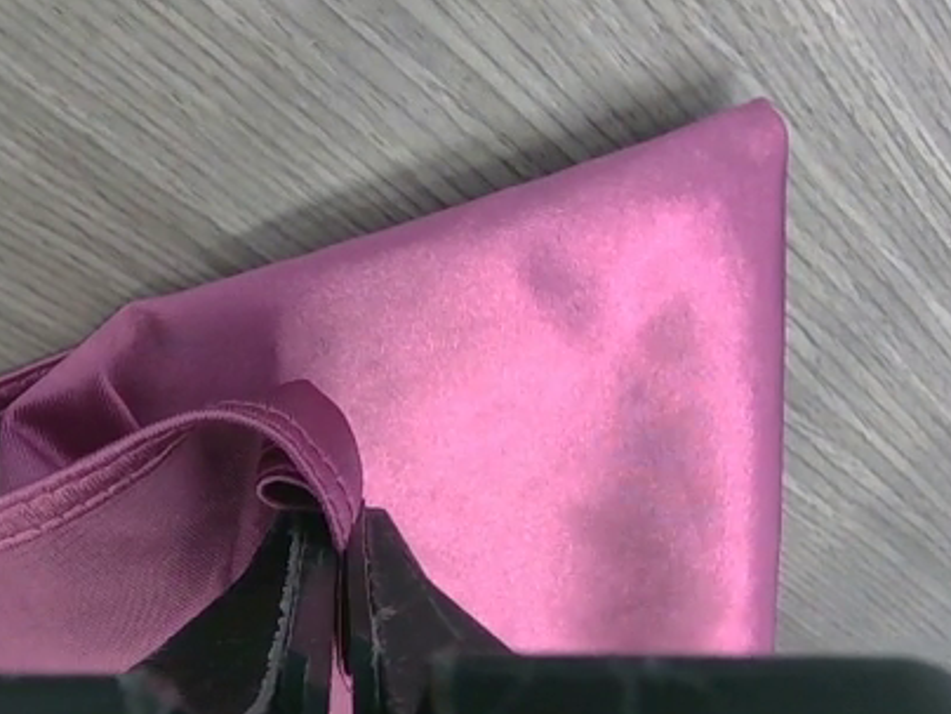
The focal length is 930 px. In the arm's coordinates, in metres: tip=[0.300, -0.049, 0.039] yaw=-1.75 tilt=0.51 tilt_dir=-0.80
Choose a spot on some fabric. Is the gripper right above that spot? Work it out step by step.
Fabric: at (535, 368)
Where the gripper would land: (291, 448)
Error right in the picture ~ 0.044 m
Error up in the picture ~ 0.013 m
Picture right, in the arm's axes = (cos(yaw), sin(yaw)) = (cos(-1.75), sin(-1.75)) = (-0.178, -0.984)
Picture up, in the arm's axes = (-sin(yaw), cos(yaw)) = (0.984, -0.178)
Move = error right * picture right + error up * picture up = 0.044 * (-0.178, -0.984) + 0.013 * (0.984, -0.178) = (0.005, -0.046) m
New position = tip + move = (0.300, -0.049) + (0.005, -0.046) = (0.305, -0.095) m
Length of the move = sqrt(0.005**2 + (-0.046)**2) = 0.046 m
Lined up (within 0.02 m)? 0.046 >= 0.02, so no
